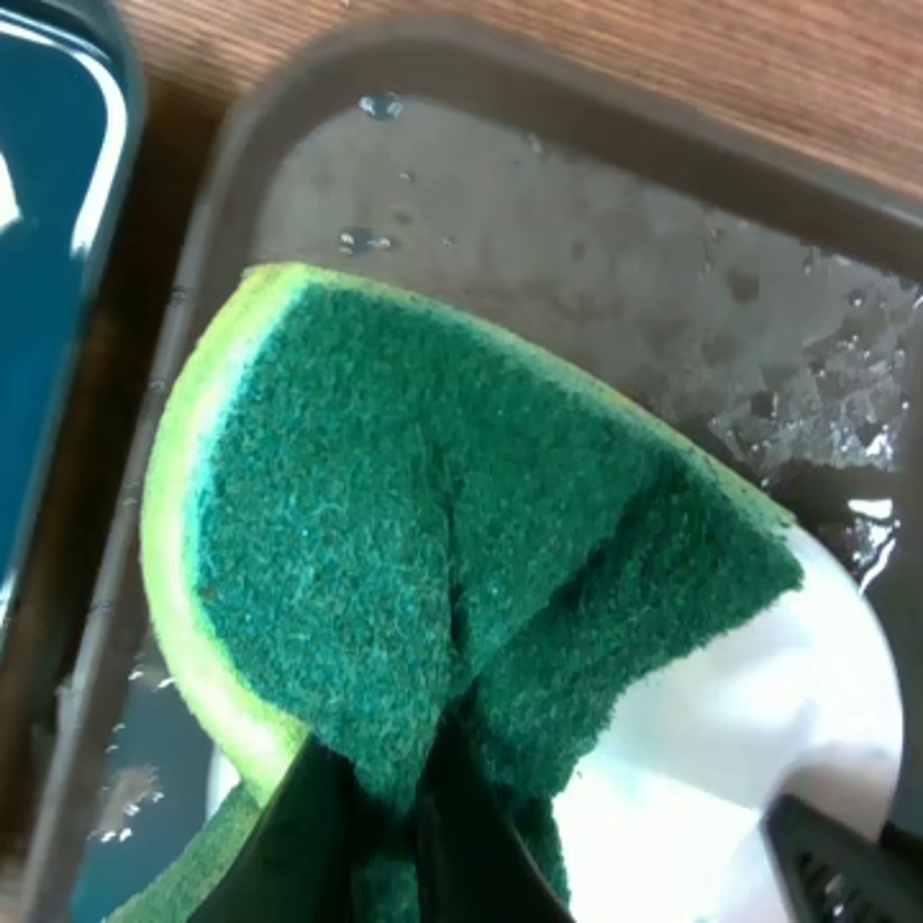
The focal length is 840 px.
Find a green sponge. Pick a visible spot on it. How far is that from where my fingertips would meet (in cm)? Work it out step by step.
Where the fingertips would meet: pixel (383, 758), depth ≈ 9.5 cm
Green sponge: pixel (444, 534), depth ≈ 8.5 cm
Ahead = object depth - fingertip depth = 8.5 - 9.5 = -1.0 cm
Right of the fingertips ≈ 0.6 cm
Down from the fingertips ≈ -2.6 cm
Straight-line distance = √(ahead² + right² + down²) = √((-1.0)² + 0.6² + (-2.6)²) = 2.8 cm
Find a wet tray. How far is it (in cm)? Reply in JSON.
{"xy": [888, 357], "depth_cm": 21.7}
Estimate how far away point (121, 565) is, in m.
0.206
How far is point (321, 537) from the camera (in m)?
0.083
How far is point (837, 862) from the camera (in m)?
0.206
